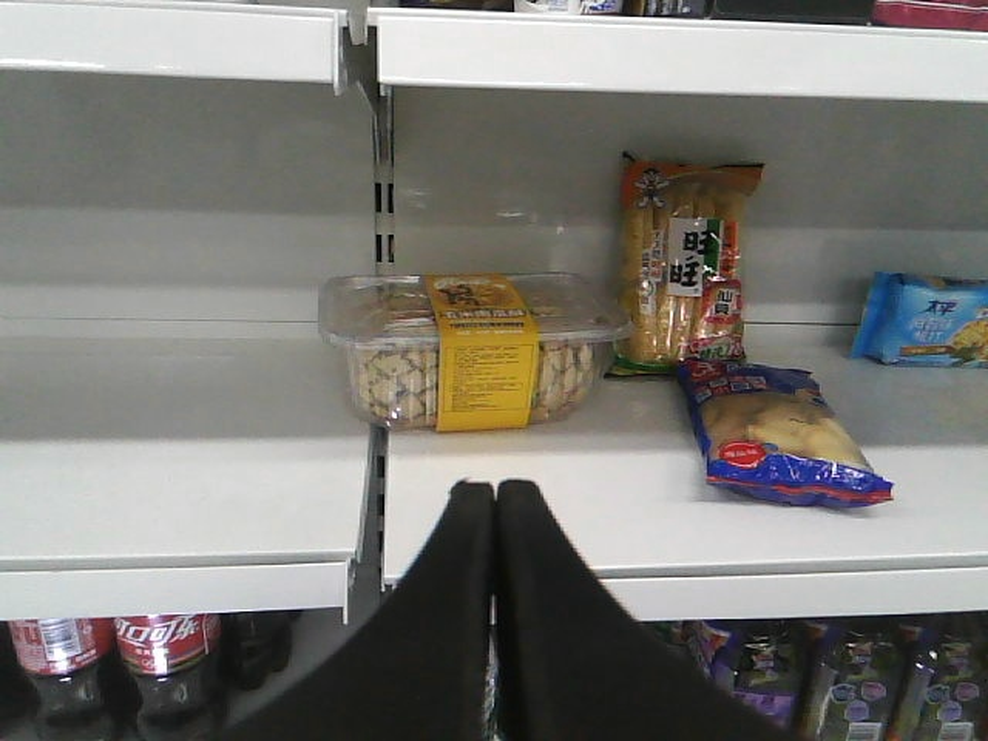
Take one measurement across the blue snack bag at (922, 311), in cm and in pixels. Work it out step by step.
Actual size: about 8.8 cm
Opposite edges: (918, 364), (925, 276)
Size in pixels = sqrt((925 - 918)^2 + (364 - 276)^2) = 88 px
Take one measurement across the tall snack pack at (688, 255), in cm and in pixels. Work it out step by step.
Actual size: about 17.3 cm
Opposite edges: (684, 356), (692, 165)
Size in pixels = sqrt((692 - 684)^2 + (356 - 165)^2) = 191 px
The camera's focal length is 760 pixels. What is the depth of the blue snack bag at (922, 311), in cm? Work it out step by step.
Depth = focal length * actual size / size in pixels = 760 * 8.8 / 88 = 76.0 cm
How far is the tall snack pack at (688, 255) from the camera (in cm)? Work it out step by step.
Depth = focal length * actual size / size in pixels = 760 * 17.3 / 191 = 68.8 cm
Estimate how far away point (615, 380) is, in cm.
69.3
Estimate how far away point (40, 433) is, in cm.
56.7
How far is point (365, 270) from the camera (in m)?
0.74
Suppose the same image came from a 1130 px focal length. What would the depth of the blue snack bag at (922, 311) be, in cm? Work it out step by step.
Depth = focal length * actual size / size in pixels = 1130 * 8.8 / 88 = 113.0 cm
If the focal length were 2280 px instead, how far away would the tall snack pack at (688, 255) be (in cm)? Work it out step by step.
Depth = focal length * actual size / size in pixels = 2280 * 17.3 / 191 = 206.5 cm
